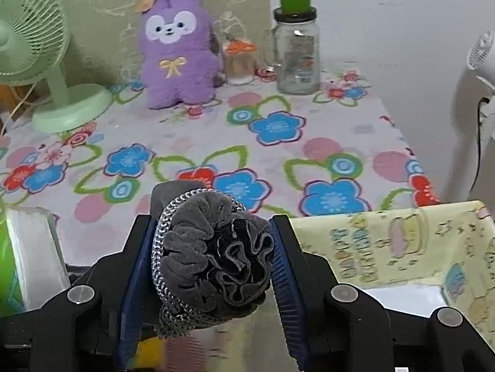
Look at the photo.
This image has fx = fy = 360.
Measure the width of the grey scrunchie near (212, 249) from the image. Measure in cm.
Around 3.4 centimeters
depth of the grey scrunchie near (212, 249)
Measure in cm.
Around 9.7 centimeters
